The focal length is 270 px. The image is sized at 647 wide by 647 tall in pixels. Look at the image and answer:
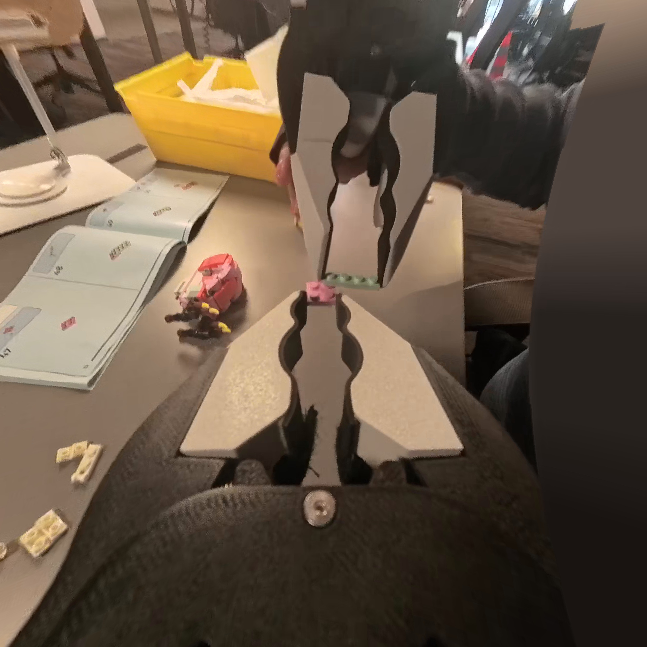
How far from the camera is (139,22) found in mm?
3908

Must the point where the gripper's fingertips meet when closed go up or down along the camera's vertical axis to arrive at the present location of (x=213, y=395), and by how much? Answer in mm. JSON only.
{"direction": "down", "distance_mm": 36}

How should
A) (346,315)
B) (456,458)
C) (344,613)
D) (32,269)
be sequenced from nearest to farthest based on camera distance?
(344,613)
(456,458)
(346,315)
(32,269)

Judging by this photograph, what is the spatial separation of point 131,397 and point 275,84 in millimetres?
556

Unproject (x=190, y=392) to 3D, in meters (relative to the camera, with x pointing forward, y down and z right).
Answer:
(0.078, 0.020, -0.038)

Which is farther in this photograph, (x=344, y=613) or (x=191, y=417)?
(x=191, y=417)

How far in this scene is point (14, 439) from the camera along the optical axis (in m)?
0.191

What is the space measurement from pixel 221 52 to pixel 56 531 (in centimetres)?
458.5

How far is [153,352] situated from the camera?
243 millimetres

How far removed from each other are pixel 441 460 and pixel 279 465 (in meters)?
0.163

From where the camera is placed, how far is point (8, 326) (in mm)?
245

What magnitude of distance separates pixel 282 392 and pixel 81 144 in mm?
687

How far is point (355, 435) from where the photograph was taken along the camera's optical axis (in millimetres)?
72

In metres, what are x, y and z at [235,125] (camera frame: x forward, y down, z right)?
(0.394, -0.287, -0.127)

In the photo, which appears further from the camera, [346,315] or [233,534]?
[346,315]

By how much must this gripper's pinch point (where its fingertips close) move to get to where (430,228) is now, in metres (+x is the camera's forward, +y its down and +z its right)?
(0.260, -0.129, 0.162)

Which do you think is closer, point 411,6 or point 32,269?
point 411,6

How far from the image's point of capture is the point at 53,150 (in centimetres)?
40.1

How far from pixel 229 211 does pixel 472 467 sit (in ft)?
1.389

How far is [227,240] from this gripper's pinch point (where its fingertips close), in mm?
256

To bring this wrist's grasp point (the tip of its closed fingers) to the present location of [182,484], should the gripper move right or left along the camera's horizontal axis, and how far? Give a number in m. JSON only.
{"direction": "left", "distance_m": 0.030}

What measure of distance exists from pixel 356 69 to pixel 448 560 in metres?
0.195

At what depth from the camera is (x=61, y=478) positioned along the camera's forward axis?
0.180 metres

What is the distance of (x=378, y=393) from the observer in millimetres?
78

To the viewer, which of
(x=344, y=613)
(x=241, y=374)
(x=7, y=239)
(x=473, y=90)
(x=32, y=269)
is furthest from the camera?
(x=7, y=239)

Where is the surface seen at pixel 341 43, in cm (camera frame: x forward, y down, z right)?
(13.5, -13.9, 0.9)

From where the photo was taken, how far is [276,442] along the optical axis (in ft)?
0.225
